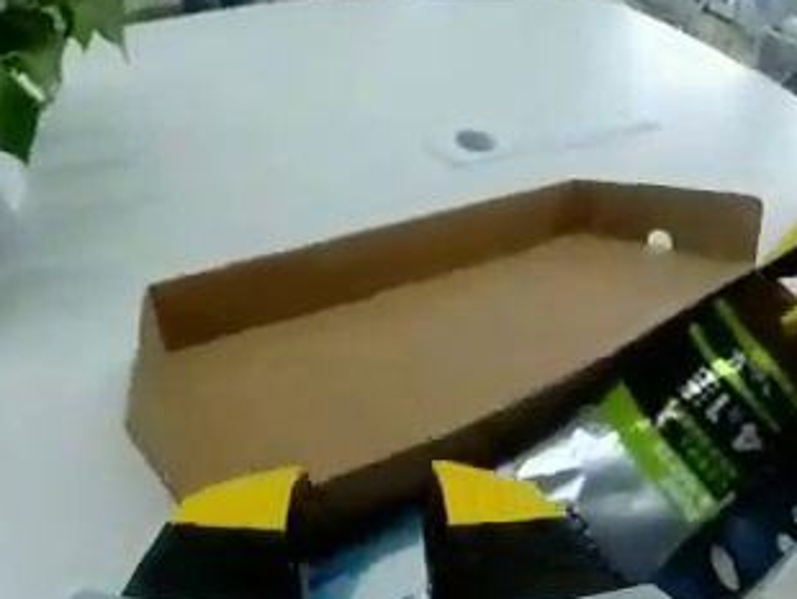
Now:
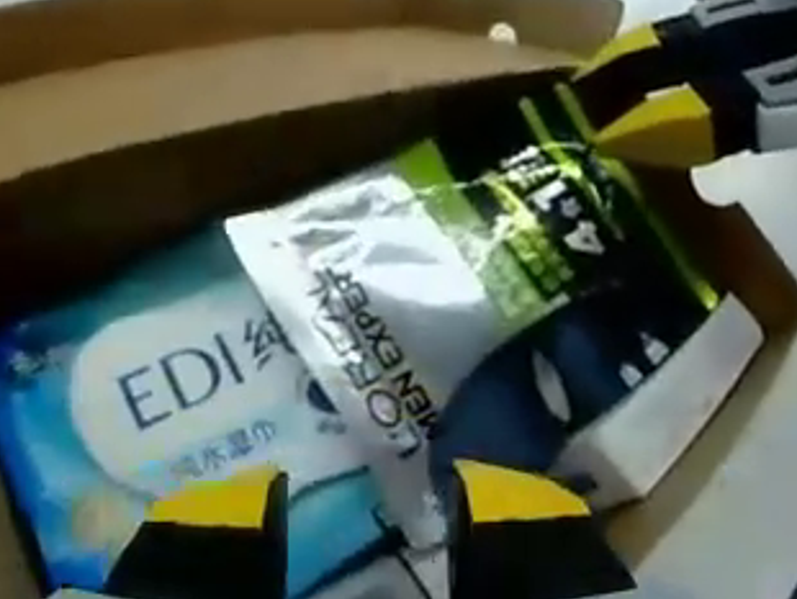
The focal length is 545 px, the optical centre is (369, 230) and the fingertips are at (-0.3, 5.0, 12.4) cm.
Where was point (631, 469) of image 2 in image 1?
out of view
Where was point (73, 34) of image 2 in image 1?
[289, 289]
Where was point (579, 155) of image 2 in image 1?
[740, 364]
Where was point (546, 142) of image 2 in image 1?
[713, 360]
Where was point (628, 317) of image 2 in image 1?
[783, 498]
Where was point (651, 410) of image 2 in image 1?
out of view
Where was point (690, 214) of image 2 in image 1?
out of view
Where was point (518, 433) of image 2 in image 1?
out of view
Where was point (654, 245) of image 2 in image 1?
out of view
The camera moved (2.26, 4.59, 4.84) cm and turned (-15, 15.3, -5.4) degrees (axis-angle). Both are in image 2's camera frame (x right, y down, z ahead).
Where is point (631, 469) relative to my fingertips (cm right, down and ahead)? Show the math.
Same point in image 1: out of view, so can't triangulate
Depth ≈ 14.0 cm
Right of the camera ≈ 7.9 cm
Down from the camera ≈ 7.2 cm
From the fingertips = (right, down, depth) - fingertips = (7.9, 7.2, 14.0) - (-0.3, 5.0, 12.4) = (8.2, 2.2, 1.6) cm
Would the fingertips close on that exact spot? no
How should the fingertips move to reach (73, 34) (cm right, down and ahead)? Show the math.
Same point in image 1: (289, 289)
Lens distortion: too large to triangulate
Depth ≈ 23.0 cm
Right of the camera ≈ -14.8 cm
Down from the camera ≈ -9.7 cm
From the fingertips = (right, down, depth) - fingertips = (-14.8, -9.7, 23.0) - (-0.3, 5.0, 12.4) = (-14.5, -14.7, 10.6) cm
Would the fingertips close on that exact spot? no
